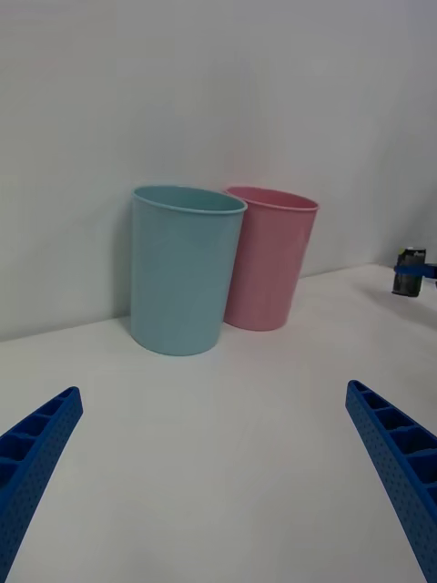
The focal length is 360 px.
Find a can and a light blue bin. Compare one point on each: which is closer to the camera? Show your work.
Can: pixel (410, 286), depth: about 85.4 cm
Light blue bin: pixel (182, 256), depth: about 45.5 cm
Comparison: 45.5 < 85.4
Closer: light blue bin
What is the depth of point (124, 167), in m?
0.51
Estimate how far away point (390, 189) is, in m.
0.95
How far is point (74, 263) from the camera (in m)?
0.52
